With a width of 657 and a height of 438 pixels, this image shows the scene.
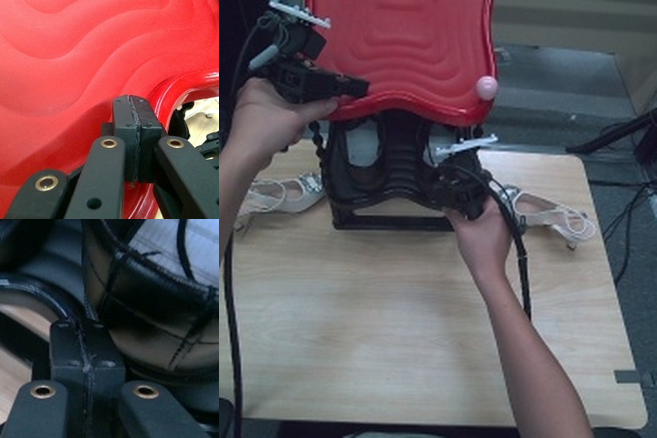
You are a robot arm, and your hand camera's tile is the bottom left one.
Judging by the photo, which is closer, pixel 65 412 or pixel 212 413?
pixel 65 412

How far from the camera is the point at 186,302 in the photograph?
3.04 inches

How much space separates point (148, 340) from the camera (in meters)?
0.099

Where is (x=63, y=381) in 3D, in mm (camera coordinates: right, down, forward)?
(-12, 14, 81)

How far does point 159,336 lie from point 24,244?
10.9 cm

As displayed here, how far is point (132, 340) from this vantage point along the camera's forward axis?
108 mm

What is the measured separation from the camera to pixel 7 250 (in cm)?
16.2

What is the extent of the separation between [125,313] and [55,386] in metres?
0.033

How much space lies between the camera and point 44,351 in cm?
26.3

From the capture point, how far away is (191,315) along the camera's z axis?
0.260 feet

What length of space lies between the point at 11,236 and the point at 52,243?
33mm

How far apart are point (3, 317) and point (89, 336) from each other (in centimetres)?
20.4

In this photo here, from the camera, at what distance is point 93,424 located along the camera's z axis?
8.4cm

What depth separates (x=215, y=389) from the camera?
153 mm

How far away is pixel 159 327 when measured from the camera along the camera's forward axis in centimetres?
8.9

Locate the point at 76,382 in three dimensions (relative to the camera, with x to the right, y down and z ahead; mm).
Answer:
(-9, 14, 82)

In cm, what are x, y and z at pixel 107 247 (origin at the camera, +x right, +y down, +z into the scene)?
(-0.1, -2.1, 8.1)

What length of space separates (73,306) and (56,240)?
4.6 centimetres

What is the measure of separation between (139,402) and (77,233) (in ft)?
0.455
